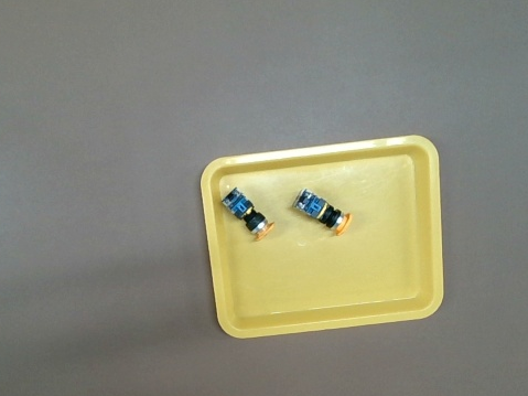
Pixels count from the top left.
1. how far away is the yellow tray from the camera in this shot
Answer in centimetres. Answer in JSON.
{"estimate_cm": 64.7}
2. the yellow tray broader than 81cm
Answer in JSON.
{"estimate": false}
